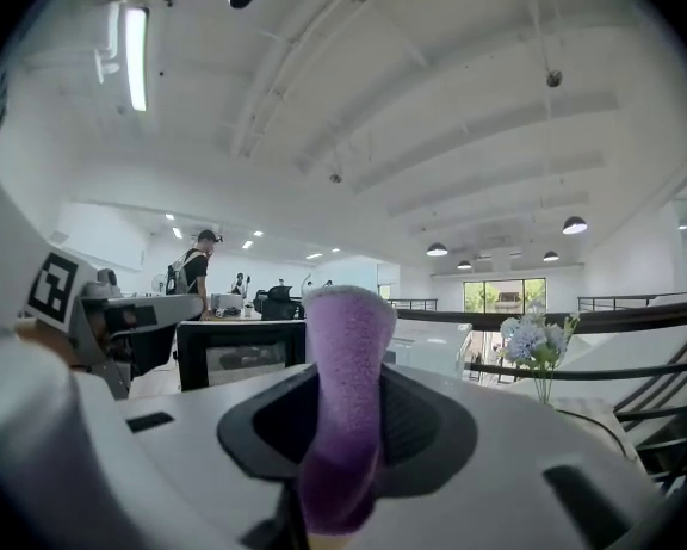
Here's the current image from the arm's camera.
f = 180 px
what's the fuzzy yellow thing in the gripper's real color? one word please purple
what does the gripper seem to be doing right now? holding a fuzzy purple item
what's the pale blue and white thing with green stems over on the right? it's a small bunch of flowers.
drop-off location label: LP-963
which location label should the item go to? it should go to LP-963.
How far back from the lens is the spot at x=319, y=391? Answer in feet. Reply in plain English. Around 0.3 ft.
